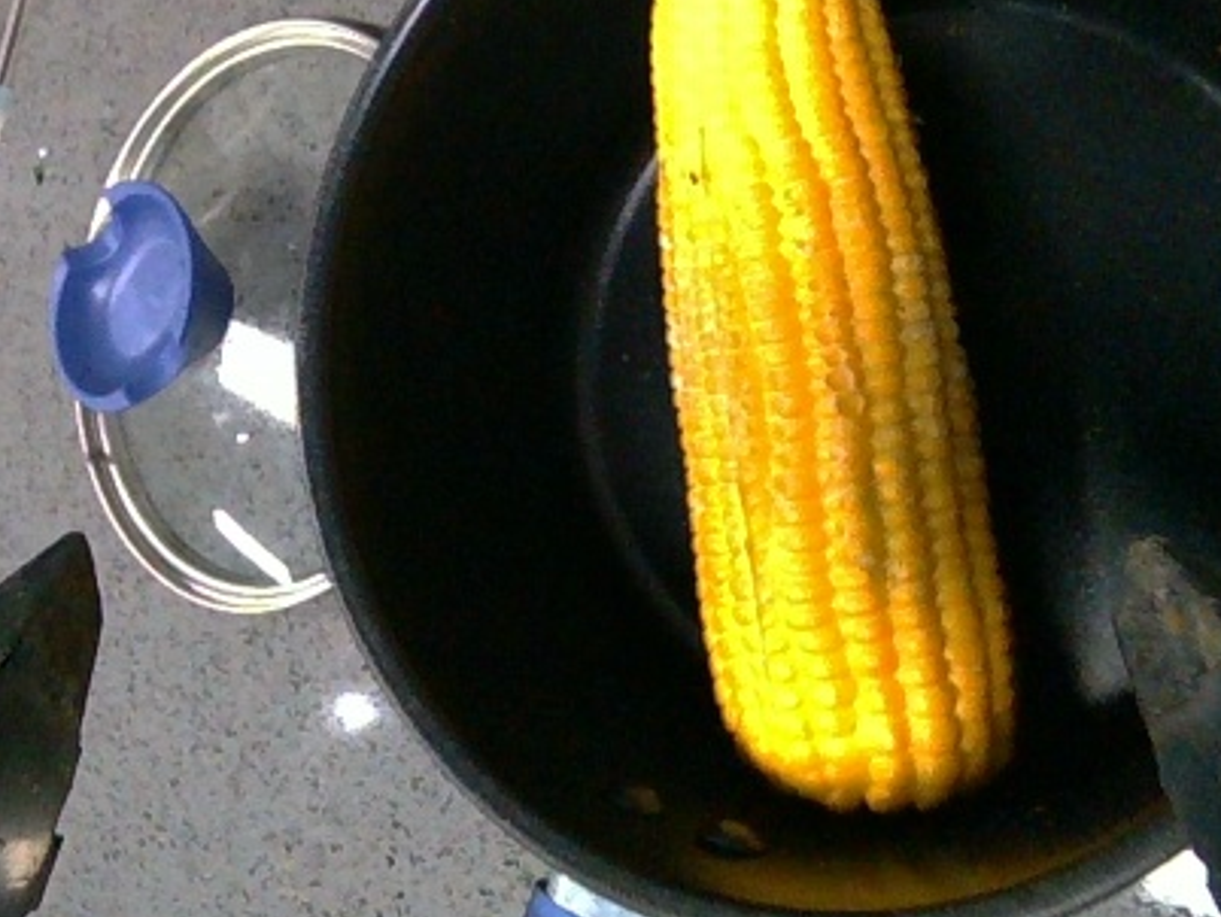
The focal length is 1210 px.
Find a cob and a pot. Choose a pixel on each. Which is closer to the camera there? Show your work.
Cob: pixel (830, 356), depth ≈ 19.5 cm
Pot: pixel (481, 463), depth ≈ 25.0 cm
Comparison: 19.5 < 25.0
Closer to the camera: cob
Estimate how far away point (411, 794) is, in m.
0.301
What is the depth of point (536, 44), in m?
0.231
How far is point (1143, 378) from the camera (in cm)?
21.1
